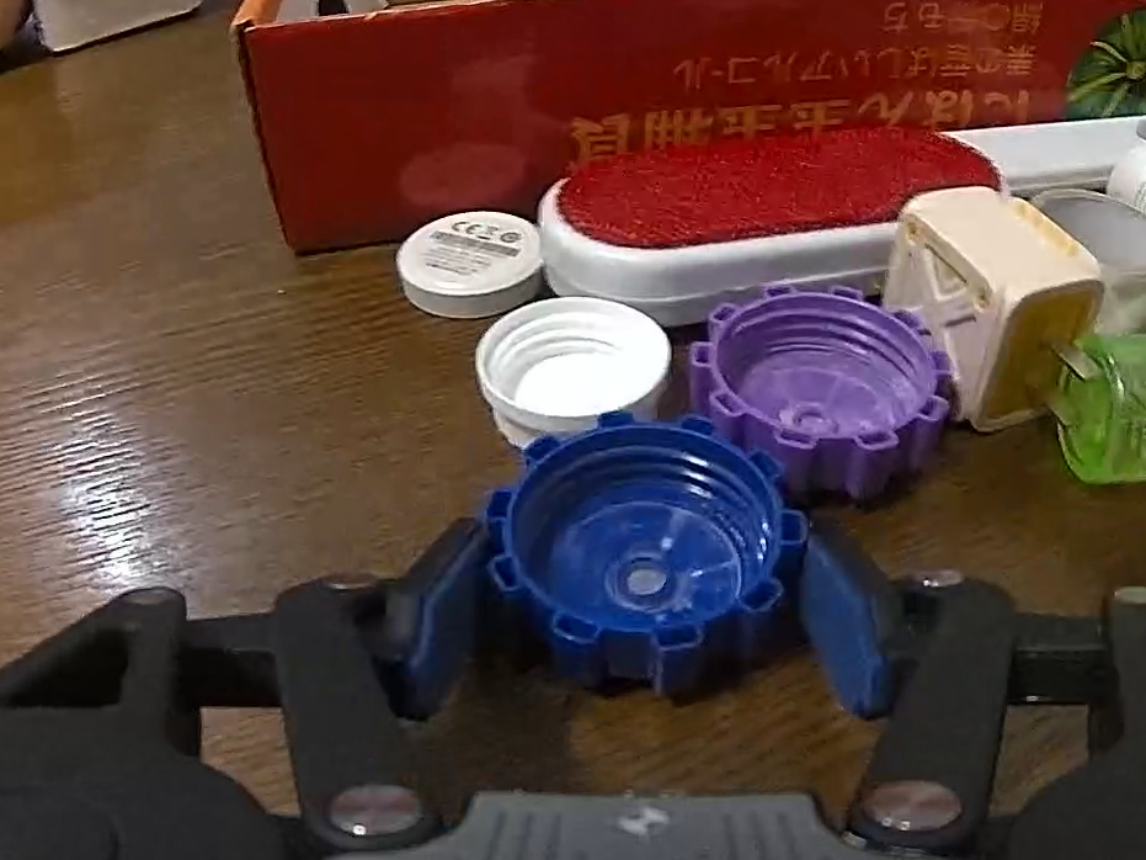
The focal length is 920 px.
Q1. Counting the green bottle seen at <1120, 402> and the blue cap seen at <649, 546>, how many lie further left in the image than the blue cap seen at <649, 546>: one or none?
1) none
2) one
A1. 1) none

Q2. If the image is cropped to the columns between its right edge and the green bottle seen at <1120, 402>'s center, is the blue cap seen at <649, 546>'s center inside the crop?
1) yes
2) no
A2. 2) no

